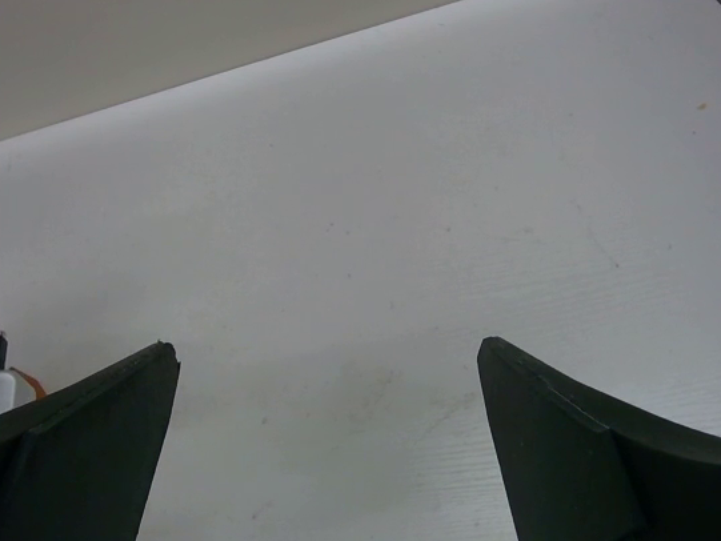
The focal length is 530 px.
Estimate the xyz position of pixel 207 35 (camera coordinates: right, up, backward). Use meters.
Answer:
(-0.178, 0.272, -0.607)

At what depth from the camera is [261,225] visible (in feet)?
1.571

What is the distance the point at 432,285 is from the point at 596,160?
0.169 meters

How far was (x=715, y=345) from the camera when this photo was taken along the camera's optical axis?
322 millimetres

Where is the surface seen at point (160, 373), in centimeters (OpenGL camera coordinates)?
(-5.2, -2.7, -13.4)

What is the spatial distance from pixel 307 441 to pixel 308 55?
453 mm

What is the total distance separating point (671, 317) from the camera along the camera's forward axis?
338 millimetres

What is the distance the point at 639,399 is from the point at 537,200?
0.169 metres

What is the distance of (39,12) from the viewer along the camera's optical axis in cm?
56.9

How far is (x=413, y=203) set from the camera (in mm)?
448

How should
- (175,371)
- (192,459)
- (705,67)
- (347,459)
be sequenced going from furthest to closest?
(705,67), (192,459), (347,459), (175,371)

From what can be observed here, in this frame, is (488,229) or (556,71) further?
(556,71)

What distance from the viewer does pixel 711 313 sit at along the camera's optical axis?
0.334m

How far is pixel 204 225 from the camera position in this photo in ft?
1.635

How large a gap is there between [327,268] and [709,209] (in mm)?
282

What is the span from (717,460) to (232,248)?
441 millimetres

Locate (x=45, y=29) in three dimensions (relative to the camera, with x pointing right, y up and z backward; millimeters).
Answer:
(-356, 272, -585)

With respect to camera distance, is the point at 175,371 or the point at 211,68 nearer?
the point at 175,371

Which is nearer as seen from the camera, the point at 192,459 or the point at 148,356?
the point at 148,356

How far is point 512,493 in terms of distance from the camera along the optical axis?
0.121m

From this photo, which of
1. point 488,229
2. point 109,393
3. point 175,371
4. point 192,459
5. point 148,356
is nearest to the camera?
point 109,393

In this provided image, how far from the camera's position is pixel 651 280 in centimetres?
35.6

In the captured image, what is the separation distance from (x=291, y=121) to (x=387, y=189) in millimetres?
156
